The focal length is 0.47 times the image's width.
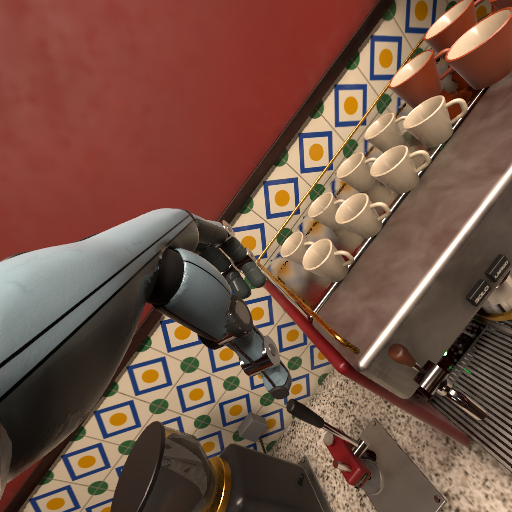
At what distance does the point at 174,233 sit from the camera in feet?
0.39

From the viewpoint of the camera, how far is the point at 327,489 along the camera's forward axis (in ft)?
2.23

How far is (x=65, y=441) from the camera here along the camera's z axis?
65.1cm

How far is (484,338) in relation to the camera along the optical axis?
56.5 cm

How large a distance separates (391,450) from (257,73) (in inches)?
37.65

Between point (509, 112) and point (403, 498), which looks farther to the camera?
point (403, 498)

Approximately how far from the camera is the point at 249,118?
1.969 ft

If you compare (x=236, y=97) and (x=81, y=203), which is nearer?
(x=81, y=203)

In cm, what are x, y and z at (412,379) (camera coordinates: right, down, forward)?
(21.1, 16.7, 33.9)

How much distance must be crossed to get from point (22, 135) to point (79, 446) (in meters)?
0.77

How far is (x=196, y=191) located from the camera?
60.6 centimetres

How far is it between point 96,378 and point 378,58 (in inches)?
34.35

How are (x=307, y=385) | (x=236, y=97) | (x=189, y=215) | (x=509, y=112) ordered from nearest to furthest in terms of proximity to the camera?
(x=189, y=215)
(x=509, y=112)
(x=236, y=97)
(x=307, y=385)

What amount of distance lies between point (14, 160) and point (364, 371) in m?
0.72

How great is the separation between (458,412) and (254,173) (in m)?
0.69

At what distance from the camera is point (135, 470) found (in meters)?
0.51

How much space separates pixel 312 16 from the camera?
23.00 inches

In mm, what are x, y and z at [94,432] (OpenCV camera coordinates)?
(-436, 477, 678)

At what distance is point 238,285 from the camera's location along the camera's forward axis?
22.8cm

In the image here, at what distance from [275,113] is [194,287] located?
2.059ft

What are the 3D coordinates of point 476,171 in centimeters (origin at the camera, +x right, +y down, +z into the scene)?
(29.6, -11.3, 33.7)

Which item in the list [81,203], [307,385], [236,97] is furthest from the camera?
[307,385]

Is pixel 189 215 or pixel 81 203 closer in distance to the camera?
pixel 189 215
